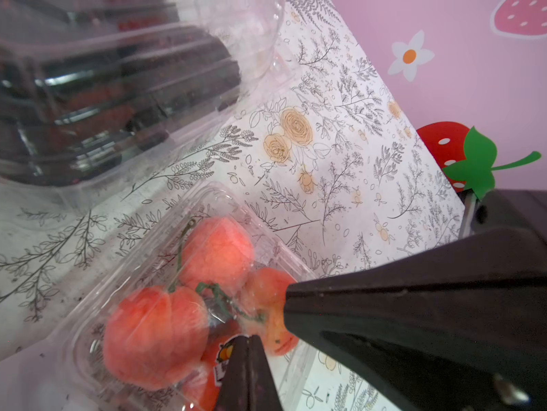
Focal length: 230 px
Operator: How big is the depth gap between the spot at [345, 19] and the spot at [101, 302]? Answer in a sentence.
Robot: The distance from the camera to the spot at [345, 19] minus the distance to the spot at [101, 302] comes out to 30 centimetres.
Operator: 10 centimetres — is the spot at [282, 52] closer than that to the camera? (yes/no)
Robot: No.
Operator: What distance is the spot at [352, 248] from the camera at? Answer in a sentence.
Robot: As far as I can tell, the spot at [352, 248] is 22 centimetres from the camera.
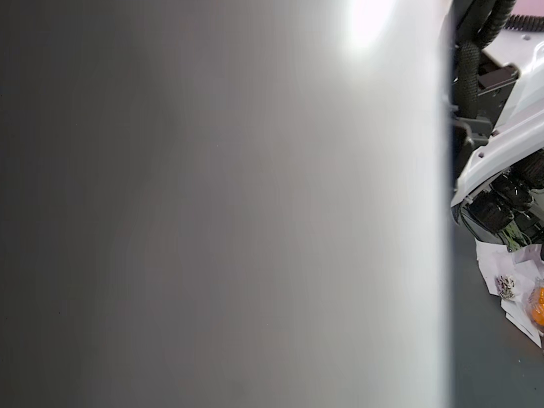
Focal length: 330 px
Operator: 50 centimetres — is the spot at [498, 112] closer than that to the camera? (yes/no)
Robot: Yes.
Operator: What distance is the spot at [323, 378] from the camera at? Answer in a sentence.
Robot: As far as I can tell, the spot at [323, 378] is 6 centimetres from the camera.
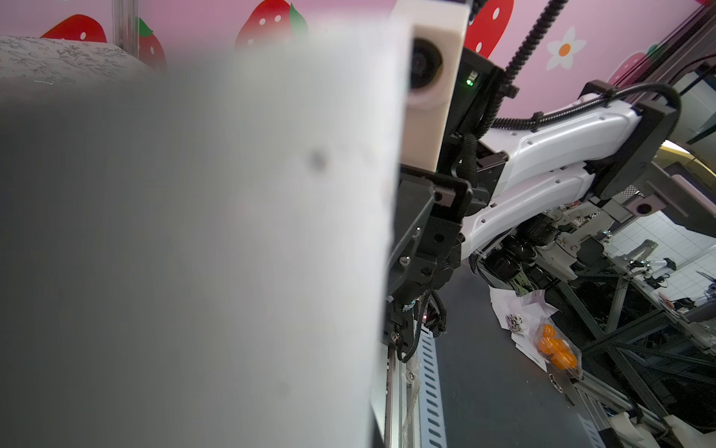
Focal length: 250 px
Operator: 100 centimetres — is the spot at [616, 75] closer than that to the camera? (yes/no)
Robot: Yes.
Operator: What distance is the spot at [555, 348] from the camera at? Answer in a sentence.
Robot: As far as I can tell, the spot at [555, 348] is 52 centimetres from the camera.
